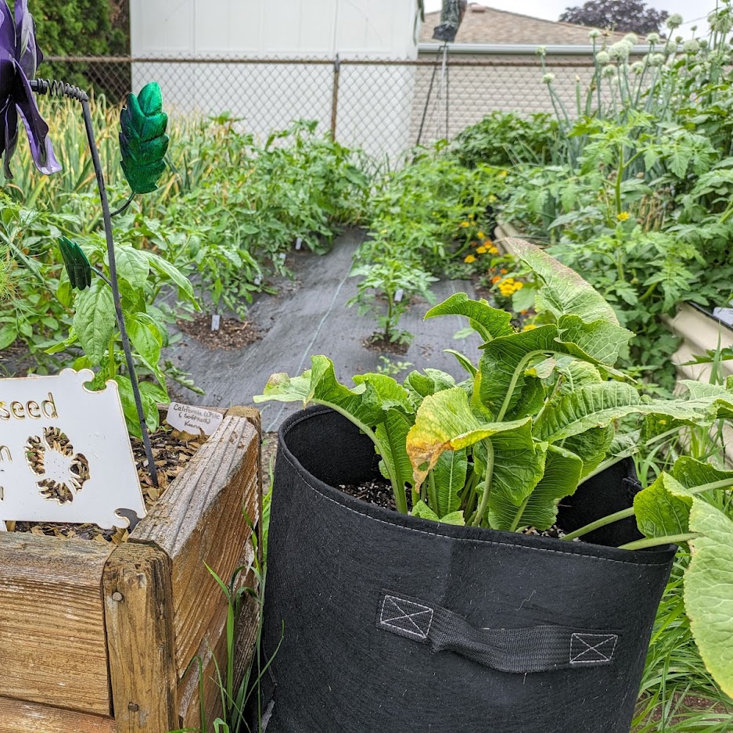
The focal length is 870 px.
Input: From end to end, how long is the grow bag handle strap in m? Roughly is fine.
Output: 0.20 meters
